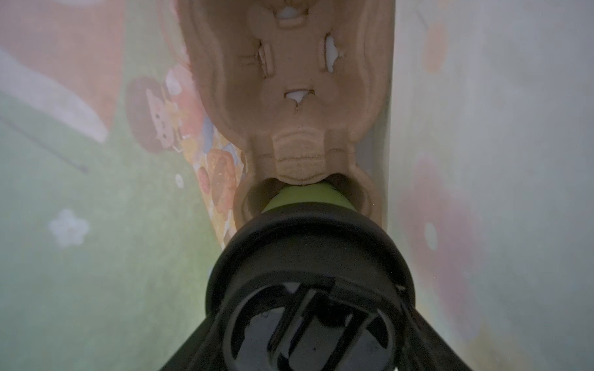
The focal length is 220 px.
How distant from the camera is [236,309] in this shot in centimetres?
6.4

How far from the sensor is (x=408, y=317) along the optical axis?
7.3 centimetres

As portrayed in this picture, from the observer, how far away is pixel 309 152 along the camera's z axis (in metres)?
0.100

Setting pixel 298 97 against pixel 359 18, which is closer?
pixel 359 18

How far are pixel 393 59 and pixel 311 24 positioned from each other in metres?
0.043

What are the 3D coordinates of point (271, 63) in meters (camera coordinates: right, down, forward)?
(-0.012, -0.058, 0.113)

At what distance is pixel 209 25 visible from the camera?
0.096 metres

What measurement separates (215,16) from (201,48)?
0.046 feet

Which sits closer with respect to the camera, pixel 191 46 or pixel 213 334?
pixel 213 334

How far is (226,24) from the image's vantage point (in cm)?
10.0

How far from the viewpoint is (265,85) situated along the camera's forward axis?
4.56 inches

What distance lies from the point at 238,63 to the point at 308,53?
35 millimetres

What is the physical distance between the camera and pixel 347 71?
10.6 centimetres

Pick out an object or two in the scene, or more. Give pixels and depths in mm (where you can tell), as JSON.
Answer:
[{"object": "cup", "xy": [308, 198]}, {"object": "carrier", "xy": [295, 92], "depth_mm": 116}, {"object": "black lid", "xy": [308, 259]}]

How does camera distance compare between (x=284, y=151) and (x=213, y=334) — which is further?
(x=284, y=151)

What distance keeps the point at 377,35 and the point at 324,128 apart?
4.6 cm

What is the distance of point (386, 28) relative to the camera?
97mm

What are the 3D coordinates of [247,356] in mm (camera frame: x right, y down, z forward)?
(-16, 52, 73)
